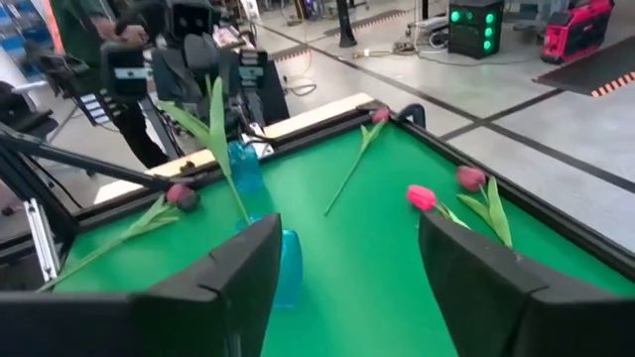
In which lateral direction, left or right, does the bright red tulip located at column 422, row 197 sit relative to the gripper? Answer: Right, as far as I can tell.
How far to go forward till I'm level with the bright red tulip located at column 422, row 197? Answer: The bright red tulip located at column 422, row 197: 352 millimeters.
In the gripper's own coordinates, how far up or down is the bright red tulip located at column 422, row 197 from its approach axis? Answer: Move 148 millimeters down.
